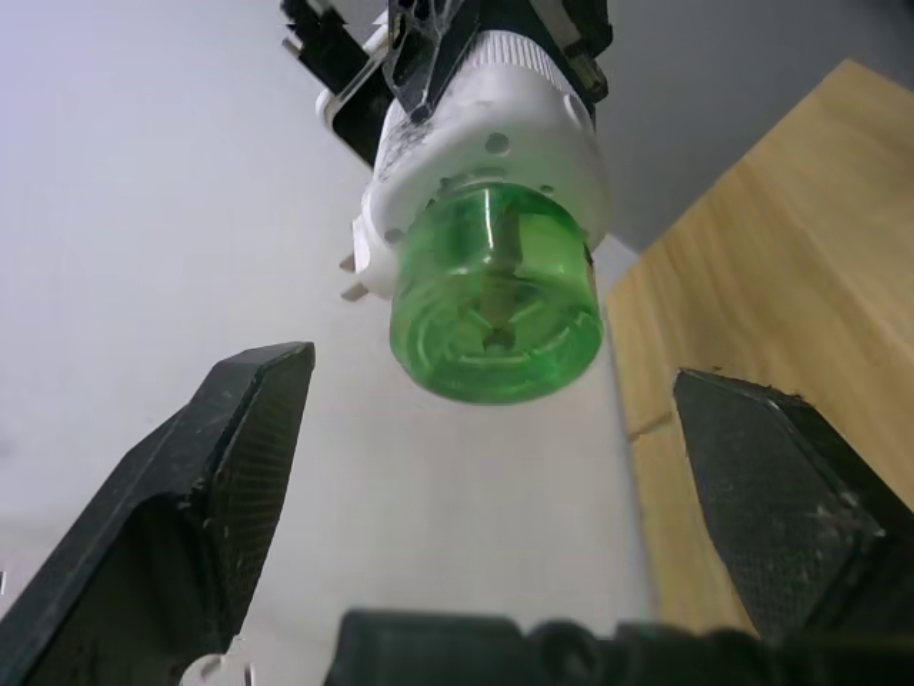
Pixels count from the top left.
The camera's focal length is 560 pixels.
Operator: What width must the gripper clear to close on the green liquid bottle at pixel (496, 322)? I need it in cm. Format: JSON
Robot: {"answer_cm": 4.0}
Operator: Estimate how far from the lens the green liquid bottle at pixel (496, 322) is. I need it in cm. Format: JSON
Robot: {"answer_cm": 11.5}
